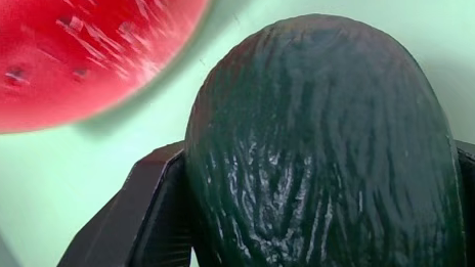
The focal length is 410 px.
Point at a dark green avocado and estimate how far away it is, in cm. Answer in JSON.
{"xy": [324, 166], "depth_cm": 6.4}
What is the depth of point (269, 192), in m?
0.065
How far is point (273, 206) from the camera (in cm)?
6.5
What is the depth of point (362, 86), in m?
0.070
